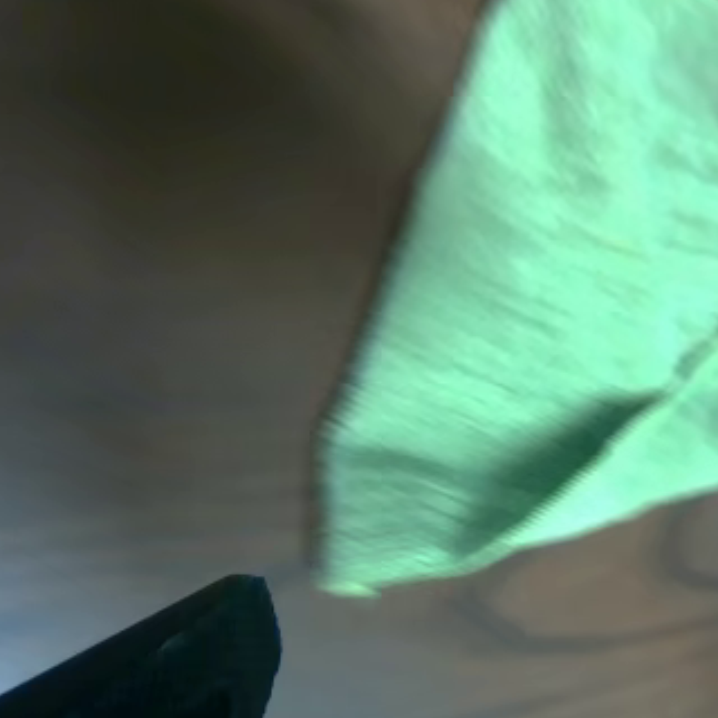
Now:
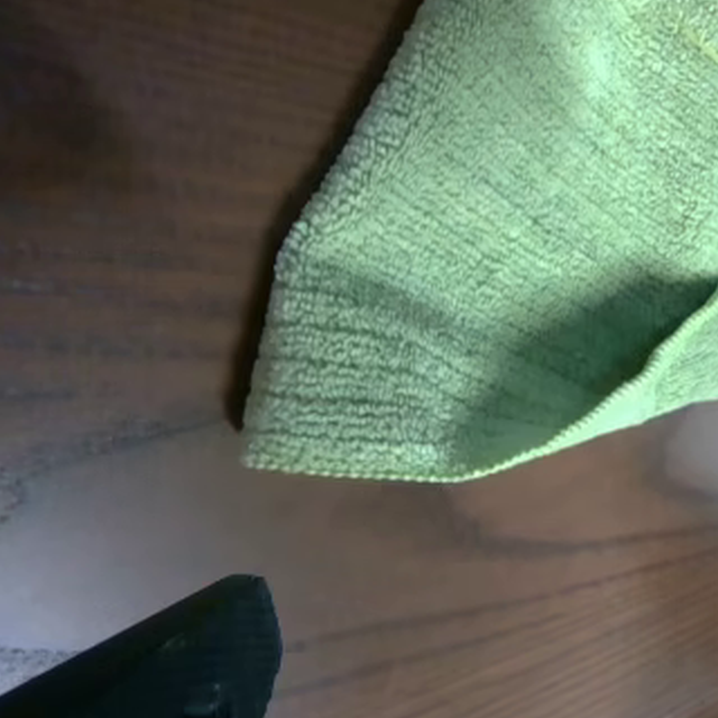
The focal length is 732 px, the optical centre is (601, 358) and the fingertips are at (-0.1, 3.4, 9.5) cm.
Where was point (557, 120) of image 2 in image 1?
[507, 316]
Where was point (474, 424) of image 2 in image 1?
[474, 534]
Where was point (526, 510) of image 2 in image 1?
[555, 611]
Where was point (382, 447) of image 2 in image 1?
[410, 558]
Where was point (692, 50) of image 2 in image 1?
[597, 242]
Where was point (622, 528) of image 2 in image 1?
[656, 621]
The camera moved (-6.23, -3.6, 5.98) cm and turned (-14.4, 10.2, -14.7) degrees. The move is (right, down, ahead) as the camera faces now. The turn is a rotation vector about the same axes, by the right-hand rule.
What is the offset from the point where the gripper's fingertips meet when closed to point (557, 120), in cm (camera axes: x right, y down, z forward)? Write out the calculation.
Same point in image 1: (507, 316)
Lens distortion: small
With the camera's turn undone = (507, 316) rotated by (14.4, -10.2, 14.7) degrees = (402, 78)
Disparity in x = 402 - 557 = -155 px
Pixels from centre = 402 - 601 = -199 px
Depth = (focal length · move right - pixels from centre · move ahead) / disparity = (732 · (-6.23) - (-199) · 5.98) / (-155) = (-4560.36 - (-1190.02)) / (-155) = -3370.34 / (-155) = 21.7 cm
Right of the camera = (x - centre x) · depth / focal length = (557 - 601) · 21.7 / 732 = -1.3 cm
Down from the camera = (y - centre y) · depth / focal length = (120 - 358) · 21.7 / 732 = -7.1 cm
From the fingertips = (right, down, depth) - fingertips = (-1.3, -7.1, 21.7) - (-0.1, 3.4, 9.5) = (-1.2, -10.5, 12.2) cm
Between the fingers? no
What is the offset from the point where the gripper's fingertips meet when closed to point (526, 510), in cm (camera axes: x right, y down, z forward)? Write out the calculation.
Same point in image 1: (555, 611)
Lens distortion: small
With the camera's turn undone = (555, 611) rotated by (14.4, -10.2, 14.7) degrees = (389, 388)
Disparity in x = 389 - 526 = -137 px
Pixels from centre = 389 - 601 = -212 px
Depth = (focal length · move right - pixels from centre · move ahead) / disparity = (732 · (-6.23) - (-212) · 5.98) / (-137) = (-4560.36 - (-1267.76)) / (-137) = -3292.6 / (-137) = 24.0 cm
Right of the camera = (x - centre x) · depth / focal length = (526 - 601) · 24.0 / 732 = -2.5 cm
Down from the camera = (y - centre y) · depth / focal length = (510 - 358) · 24.0 / 732 = 5.0 cm
From the fingertips = (right, down, depth) - fingertips = (-2.5, 5.0, 24.0) - (-0.1, 3.4, 9.5) = (-2.4, 1.6, 14.5) cm
Between the fingers? no
